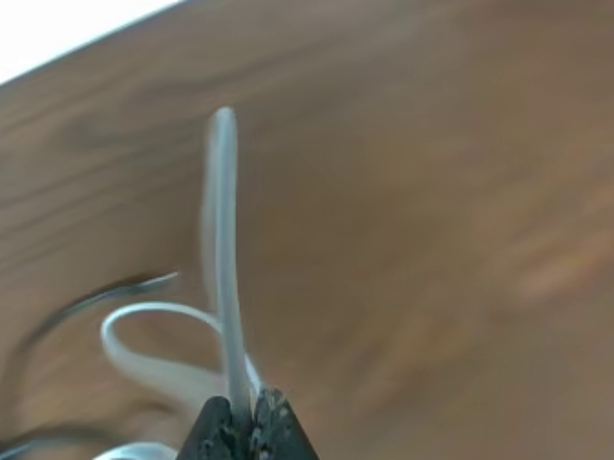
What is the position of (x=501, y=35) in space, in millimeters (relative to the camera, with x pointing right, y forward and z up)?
(151, 491, 153)

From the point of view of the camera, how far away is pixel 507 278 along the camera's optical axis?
399mm

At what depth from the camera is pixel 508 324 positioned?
1.266 ft

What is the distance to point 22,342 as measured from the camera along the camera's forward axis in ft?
1.189

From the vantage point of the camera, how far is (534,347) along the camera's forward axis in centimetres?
37.9

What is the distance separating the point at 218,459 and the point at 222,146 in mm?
377

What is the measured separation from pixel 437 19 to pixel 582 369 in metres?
0.287

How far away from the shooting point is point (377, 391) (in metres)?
0.363

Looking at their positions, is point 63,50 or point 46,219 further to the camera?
point 63,50

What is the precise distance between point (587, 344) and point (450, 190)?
0.128 meters

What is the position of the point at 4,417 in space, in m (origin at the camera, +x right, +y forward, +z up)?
(-0.186, 0.342, -0.116)

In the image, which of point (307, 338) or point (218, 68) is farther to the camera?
point (218, 68)

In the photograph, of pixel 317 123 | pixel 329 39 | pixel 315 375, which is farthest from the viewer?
pixel 329 39

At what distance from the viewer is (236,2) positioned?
0.497 metres

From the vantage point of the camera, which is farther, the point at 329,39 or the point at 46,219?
the point at 329,39

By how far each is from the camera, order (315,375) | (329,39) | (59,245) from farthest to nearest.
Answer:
(329,39) > (59,245) > (315,375)

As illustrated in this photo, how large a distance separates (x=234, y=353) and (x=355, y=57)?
0.253 meters

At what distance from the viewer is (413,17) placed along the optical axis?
0.497m

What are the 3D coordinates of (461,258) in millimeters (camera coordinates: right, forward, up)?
(99, 404, -19)

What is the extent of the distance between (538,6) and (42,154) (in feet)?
1.341

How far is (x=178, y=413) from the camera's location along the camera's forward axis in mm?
350

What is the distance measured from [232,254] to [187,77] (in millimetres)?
157

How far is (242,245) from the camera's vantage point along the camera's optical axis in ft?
1.315
